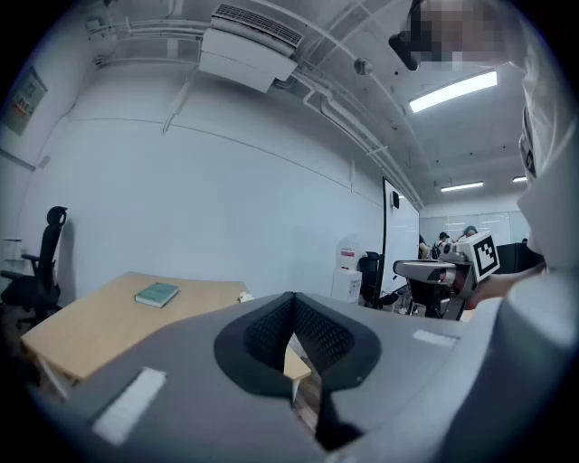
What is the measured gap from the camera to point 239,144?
1215mm

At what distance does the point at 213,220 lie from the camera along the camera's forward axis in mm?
1098

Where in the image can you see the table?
(91, 325)

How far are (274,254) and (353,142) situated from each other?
2578mm

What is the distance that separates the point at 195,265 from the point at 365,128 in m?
2.473

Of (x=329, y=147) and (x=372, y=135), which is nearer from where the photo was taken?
(x=372, y=135)

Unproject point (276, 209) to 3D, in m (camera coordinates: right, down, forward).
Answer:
(-0.160, -0.218, 1.420)

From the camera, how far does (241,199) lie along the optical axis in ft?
4.041

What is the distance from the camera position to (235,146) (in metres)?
1.198

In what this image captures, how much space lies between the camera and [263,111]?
1.351m

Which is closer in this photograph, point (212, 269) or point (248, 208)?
point (212, 269)

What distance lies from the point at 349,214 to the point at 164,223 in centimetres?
231.0

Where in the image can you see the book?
(156,294)

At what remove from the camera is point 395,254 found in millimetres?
912

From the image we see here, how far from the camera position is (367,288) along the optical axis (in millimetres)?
1909

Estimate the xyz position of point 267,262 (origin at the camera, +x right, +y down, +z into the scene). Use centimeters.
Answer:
(-24.6, 33.1, 135.1)

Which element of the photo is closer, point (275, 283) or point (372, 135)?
point (275, 283)

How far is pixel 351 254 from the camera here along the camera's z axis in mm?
1737

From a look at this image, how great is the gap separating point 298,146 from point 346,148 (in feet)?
3.692
